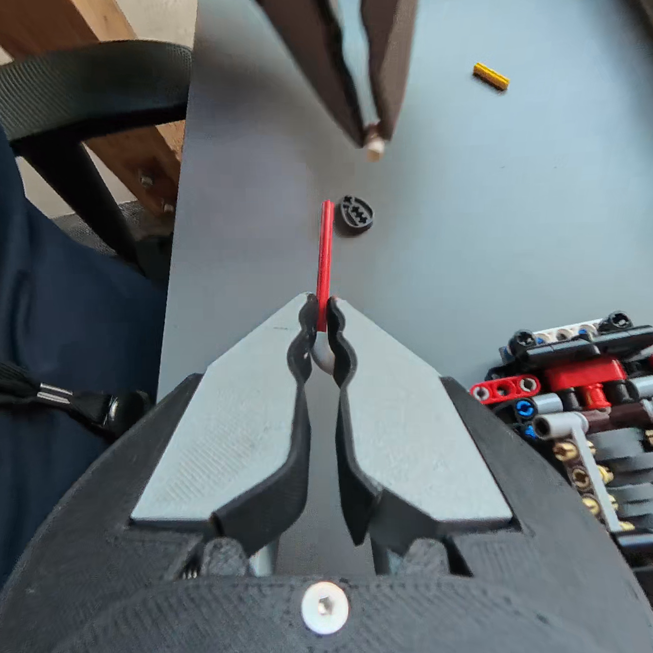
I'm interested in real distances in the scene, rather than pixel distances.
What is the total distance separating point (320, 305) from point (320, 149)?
128mm

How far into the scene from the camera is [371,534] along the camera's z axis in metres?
0.073

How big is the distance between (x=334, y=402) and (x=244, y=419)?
0.096m

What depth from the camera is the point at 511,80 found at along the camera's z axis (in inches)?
8.78

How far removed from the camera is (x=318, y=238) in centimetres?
20.9

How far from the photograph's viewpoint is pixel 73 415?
0.201 meters

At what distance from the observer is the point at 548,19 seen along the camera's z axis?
0.769ft

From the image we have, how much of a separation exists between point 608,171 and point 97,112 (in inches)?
13.27

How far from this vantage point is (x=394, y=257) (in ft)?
0.644

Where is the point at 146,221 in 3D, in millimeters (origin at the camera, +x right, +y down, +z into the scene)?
(-527, -304, 1148)

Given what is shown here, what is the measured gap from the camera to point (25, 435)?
0.184 m

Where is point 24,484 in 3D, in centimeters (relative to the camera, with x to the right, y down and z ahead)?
(-14.1, 7.4, 17.9)

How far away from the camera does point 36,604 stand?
52 millimetres

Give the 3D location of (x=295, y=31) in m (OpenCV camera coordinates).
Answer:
(-0.012, -0.113, 0.155)

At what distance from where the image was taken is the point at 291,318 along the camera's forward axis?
0.389ft

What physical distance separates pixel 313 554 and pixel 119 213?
460 millimetres
